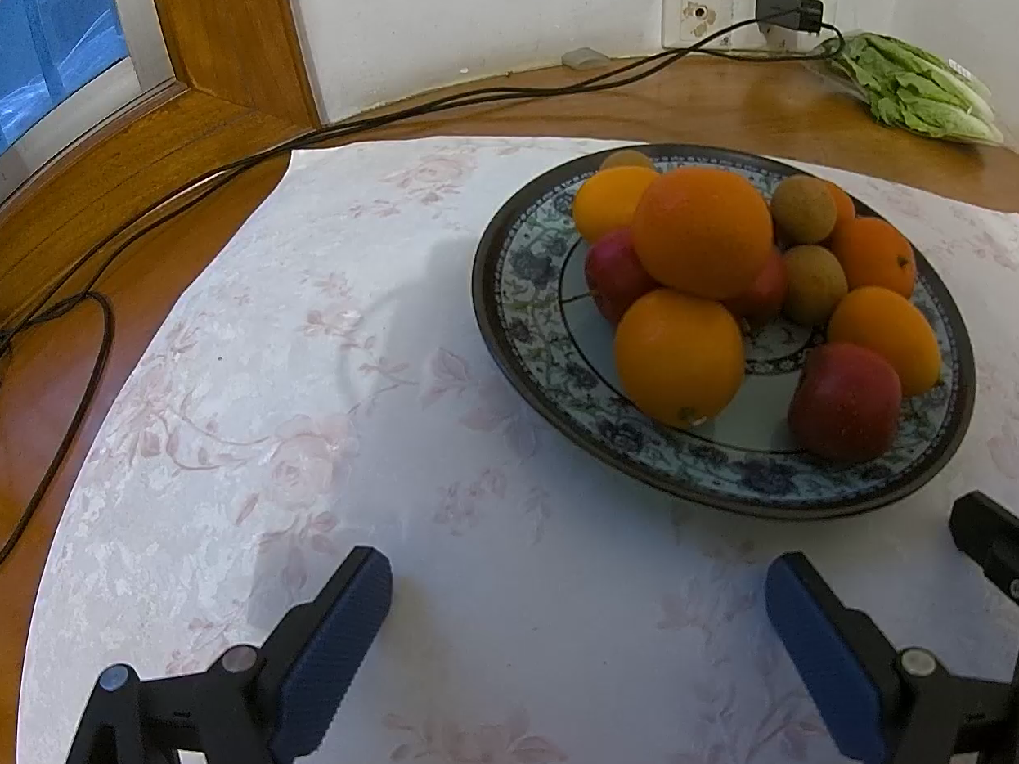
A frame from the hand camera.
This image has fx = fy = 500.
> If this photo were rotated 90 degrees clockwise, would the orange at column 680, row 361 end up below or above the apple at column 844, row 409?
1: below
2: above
2
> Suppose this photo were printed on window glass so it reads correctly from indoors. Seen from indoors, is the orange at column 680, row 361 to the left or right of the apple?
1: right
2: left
2
